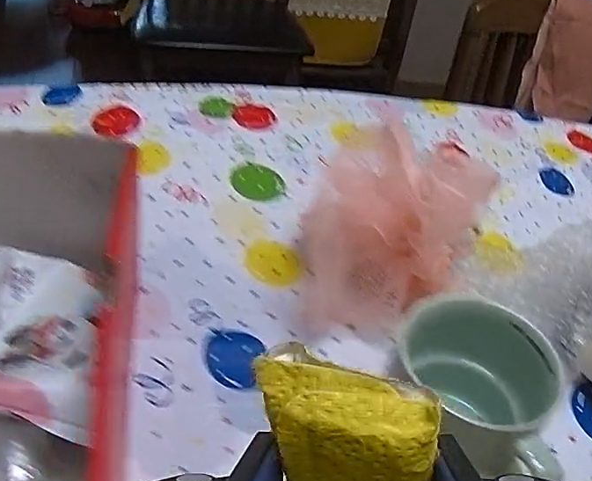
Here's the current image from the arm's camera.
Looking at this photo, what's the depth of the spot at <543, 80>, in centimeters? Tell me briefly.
Roughly 115.2 centimetres from the viewpoint.
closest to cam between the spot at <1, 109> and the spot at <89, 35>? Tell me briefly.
Should be the spot at <1, 109>.
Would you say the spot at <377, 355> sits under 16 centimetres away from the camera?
No
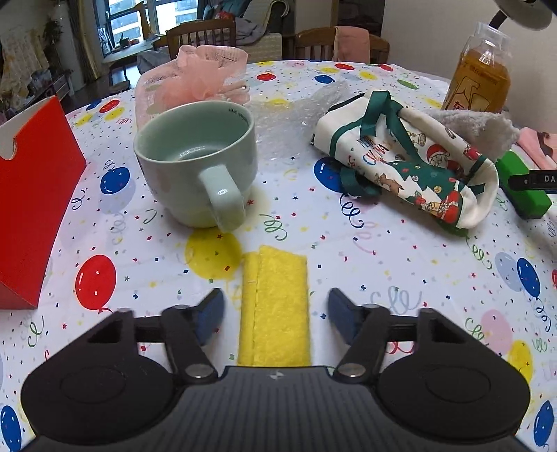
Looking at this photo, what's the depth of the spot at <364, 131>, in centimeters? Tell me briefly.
Roughly 22.8 centimetres from the viewpoint.
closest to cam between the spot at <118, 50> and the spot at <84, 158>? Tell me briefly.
Should be the spot at <84, 158>.
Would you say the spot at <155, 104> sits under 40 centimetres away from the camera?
Yes
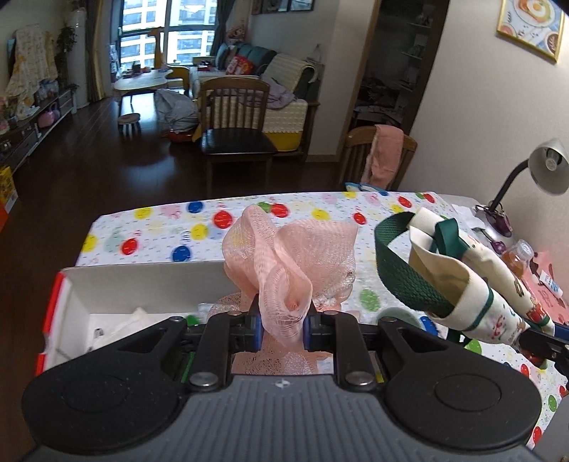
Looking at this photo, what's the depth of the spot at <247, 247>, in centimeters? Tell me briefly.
Roughly 15.1 centimetres from the viewpoint.
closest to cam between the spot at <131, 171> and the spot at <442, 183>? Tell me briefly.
Should be the spot at <442, 183>.
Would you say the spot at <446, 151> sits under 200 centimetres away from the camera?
Yes
